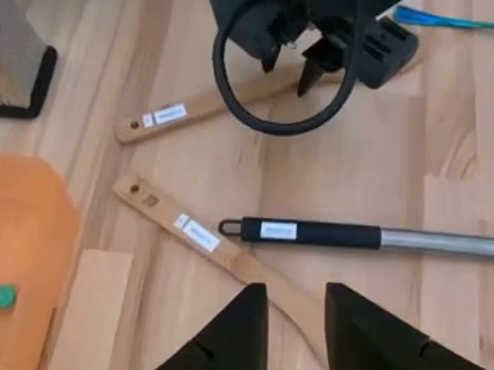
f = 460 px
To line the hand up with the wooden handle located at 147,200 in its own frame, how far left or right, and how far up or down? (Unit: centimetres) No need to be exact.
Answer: left by 10 cm, down by 5 cm
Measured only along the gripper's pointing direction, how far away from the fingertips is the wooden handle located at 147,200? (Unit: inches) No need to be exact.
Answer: 10 in
